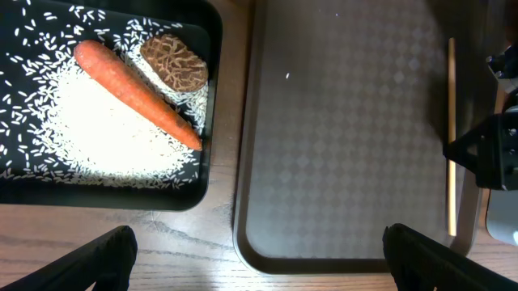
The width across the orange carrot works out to 2.3 centimeters.
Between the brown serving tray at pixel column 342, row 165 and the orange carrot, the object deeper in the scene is the brown serving tray.
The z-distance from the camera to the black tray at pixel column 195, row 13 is 24.6 centimeters.
